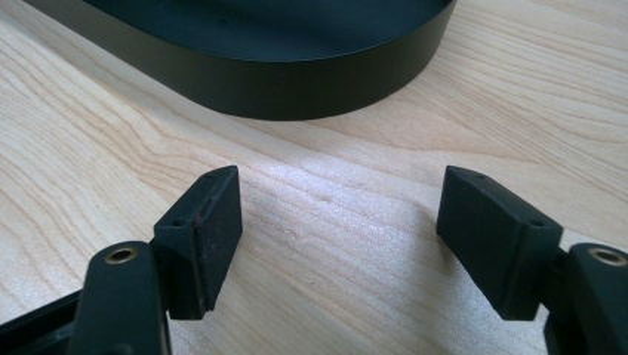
> How much farther from the camera is the spot at pixel <62, 88> than the tray wall seen at <296, 85>?
27 millimeters
> I wonder if the spot at pixel <211, 28> is further away from the camera than the spot at pixel <388, 222>. True or false?
True
> What is the depth value of the spot at pixel <556, 67>?
140 millimeters
> the camera and the spot at pixel <557, 65> less than 300 millimeters apart? True or false?
True
> The spot at pixel <610, 21> or the spot at pixel <430, 221>, which one's closer?
The spot at pixel <430, 221>
> What's the spatial distance between the spot at pixel <211, 28> and the tray wall seen at <296, 85>?
70 millimeters
> Roughly how far is the spot at pixel <388, 222> from the spot at pixel <556, 67> in the actual scene?
109 millimeters
> Please determine how far apart the spot at pixel <557, 65> and the spot at pixel <610, 21> are.
46 millimeters
